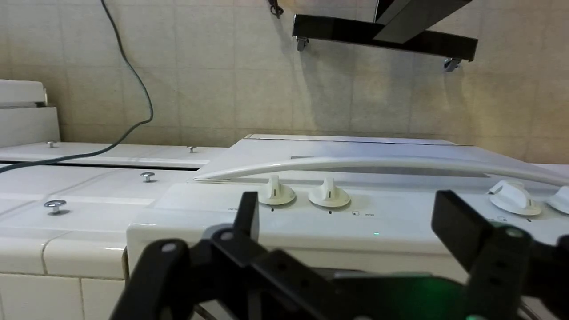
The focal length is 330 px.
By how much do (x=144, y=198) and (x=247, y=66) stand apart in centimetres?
79.4

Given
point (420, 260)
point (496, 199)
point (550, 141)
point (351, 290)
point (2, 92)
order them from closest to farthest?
point (351, 290) < point (420, 260) < point (496, 199) < point (2, 92) < point (550, 141)

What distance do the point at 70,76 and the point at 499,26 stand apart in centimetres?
162.9

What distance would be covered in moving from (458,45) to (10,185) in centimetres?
127.4

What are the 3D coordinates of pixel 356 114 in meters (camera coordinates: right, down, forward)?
(0.272, -0.189, 1.264)

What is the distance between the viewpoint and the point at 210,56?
124.2 centimetres

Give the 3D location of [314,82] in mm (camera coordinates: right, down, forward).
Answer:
(105, -305, 1244)

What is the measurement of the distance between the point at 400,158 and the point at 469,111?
2.957ft

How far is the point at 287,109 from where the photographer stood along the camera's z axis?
1.271 metres

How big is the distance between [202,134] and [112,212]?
81.6 cm

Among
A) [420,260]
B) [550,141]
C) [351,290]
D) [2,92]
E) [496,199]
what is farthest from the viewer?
[550,141]

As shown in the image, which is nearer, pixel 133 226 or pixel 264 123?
pixel 133 226

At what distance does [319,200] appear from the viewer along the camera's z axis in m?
0.433

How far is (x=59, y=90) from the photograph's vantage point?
4.278 ft

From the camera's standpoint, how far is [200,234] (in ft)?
1.276

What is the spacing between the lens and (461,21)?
1.172 metres

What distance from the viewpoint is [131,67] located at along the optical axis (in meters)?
1.267

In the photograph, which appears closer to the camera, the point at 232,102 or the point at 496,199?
the point at 496,199

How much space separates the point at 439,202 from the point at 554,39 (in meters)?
1.421

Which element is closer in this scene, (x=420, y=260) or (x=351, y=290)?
(x=351, y=290)

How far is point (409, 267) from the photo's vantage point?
387 millimetres

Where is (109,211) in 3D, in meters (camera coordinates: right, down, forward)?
(-0.283, 0.078, 0.520)

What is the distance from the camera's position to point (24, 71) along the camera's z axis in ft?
4.245
